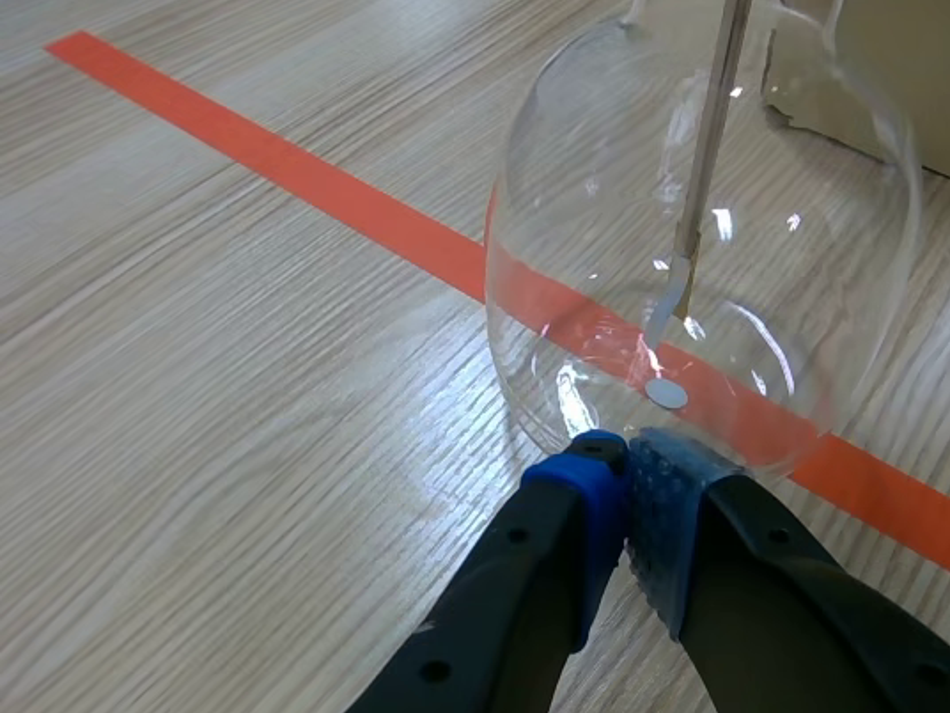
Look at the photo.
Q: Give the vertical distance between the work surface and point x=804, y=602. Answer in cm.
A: roughly 7.0 cm
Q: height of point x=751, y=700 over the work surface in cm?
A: roughly 4.8 cm
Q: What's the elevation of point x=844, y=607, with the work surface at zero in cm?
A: roughly 7.3 cm
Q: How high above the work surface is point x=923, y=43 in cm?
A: roughly 3.9 cm
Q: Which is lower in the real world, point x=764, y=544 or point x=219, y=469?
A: point x=219, y=469
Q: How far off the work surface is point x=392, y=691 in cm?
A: roughly 8.0 cm
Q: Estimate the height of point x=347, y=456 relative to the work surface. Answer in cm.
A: roughly 0.0 cm
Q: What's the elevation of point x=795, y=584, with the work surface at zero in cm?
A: roughly 6.9 cm
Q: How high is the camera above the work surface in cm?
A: roughly 16.0 cm
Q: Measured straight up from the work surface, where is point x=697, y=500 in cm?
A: roughly 5.4 cm
